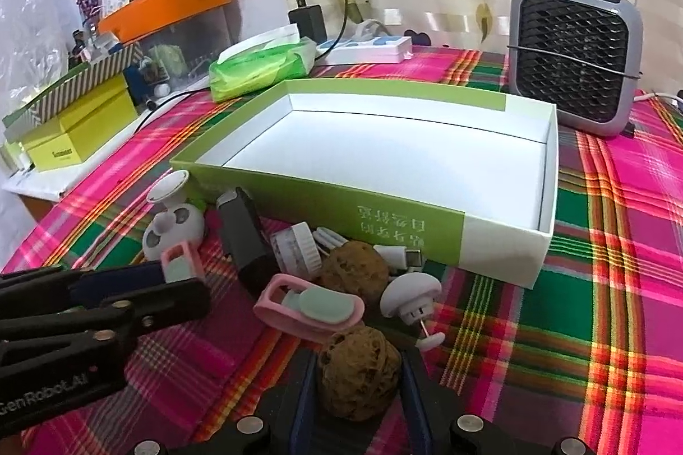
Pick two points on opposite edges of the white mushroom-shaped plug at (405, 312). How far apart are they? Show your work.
Physical size ≈ 2.0 cm
Opposite edges: (382, 314), (433, 310)
Size in pixels = √((433 - 382)² + (314 - 310)²) = 51 px
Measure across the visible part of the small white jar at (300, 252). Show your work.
Physical size ≈ 2.0 cm
Opposite edges: (277, 262), (318, 246)
Size in pixels = √((318 - 277)² + (262 - 246)²) = 44 px
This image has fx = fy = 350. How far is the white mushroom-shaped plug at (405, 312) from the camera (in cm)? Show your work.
Depth = focal length · physical size / size in pixels = 350 · 2.0 / 51 = 13.7 cm
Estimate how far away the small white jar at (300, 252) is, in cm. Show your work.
Depth = focal length · physical size / size in pixels = 350 · 2.0 / 44 = 15.9 cm
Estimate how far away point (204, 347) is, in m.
0.152
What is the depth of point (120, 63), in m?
0.388
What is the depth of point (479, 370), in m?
0.127
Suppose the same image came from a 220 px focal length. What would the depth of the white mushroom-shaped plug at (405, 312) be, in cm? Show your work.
Depth = focal length · physical size / size in pixels = 220 · 2.0 / 51 = 8.6 cm
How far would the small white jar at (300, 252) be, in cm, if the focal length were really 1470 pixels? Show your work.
Depth = focal length · physical size / size in pixels = 1470 · 2.0 / 44 = 66.8 cm
